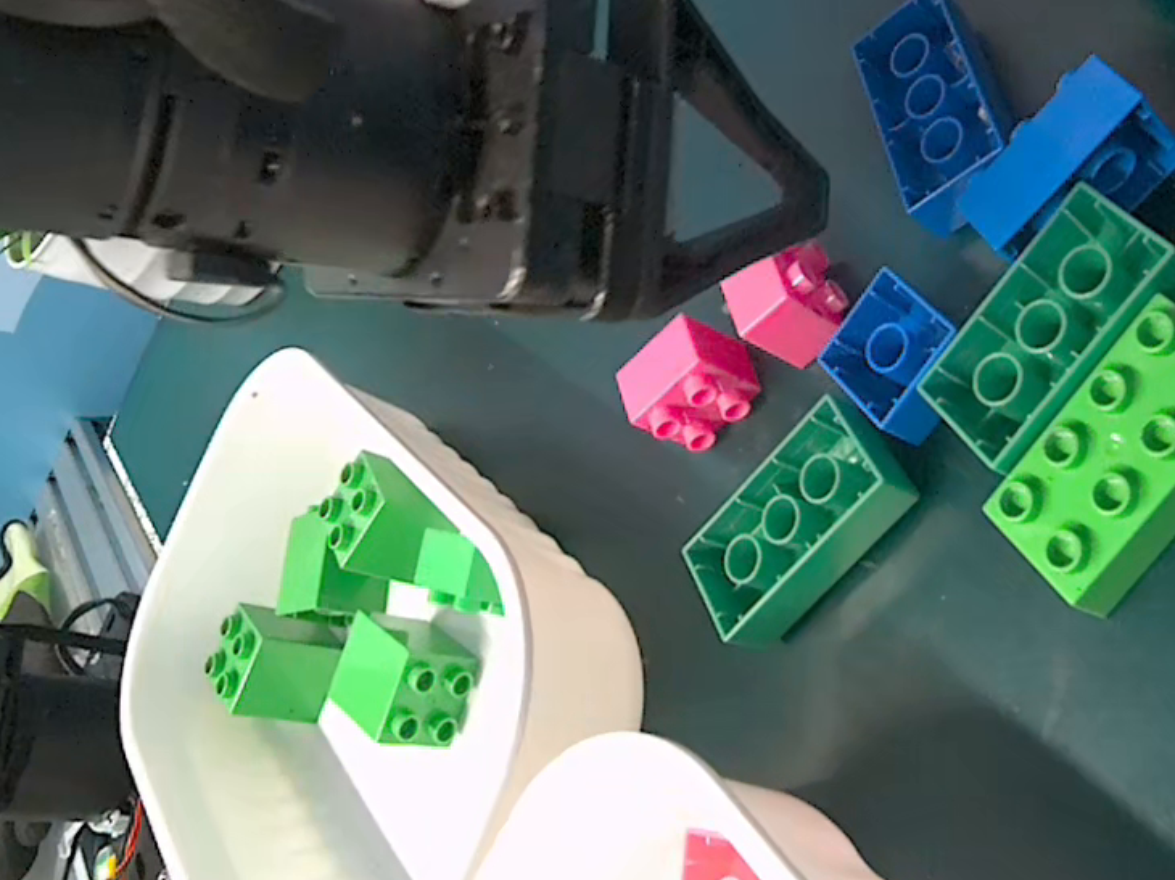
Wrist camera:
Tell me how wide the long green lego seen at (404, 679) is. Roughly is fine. ~5 cm.
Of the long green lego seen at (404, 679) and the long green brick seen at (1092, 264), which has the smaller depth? The long green brick.
